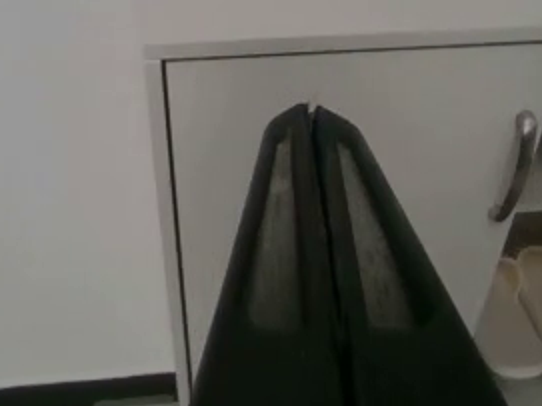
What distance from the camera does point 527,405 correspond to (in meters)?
0.885

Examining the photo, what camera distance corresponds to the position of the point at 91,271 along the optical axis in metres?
0.818

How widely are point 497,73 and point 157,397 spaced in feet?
2.583

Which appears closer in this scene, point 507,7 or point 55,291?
point 507,7

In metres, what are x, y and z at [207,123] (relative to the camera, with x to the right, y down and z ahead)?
(-0.034, -0.043, 0.348)

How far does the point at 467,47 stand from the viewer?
0.353m

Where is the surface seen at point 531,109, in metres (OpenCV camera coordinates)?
(0.155, -0.057, 0.393)

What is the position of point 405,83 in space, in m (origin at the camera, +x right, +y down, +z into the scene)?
(0.074, -0.066, 0.360)

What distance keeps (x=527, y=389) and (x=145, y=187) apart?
1.889ft

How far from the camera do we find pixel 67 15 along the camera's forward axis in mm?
595

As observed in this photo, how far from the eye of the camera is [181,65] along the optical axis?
32.4cm

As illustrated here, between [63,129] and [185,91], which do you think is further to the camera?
[63,129]

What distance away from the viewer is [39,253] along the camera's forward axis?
78.7 centimetres

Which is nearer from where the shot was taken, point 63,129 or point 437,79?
point 437,79

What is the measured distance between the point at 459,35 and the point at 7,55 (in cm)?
44.4

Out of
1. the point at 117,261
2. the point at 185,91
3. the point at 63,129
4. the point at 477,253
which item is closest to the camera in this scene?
the point at 185,91

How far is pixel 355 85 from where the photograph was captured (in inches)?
13.89

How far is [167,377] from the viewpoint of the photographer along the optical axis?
97.0cm

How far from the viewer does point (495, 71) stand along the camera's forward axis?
0.367m

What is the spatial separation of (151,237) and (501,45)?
0.527 meters

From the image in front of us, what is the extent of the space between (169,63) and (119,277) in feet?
1.823

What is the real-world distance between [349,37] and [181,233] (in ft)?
0.500

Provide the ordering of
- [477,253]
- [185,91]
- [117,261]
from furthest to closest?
[117,261] > [477,253] > [185,91]
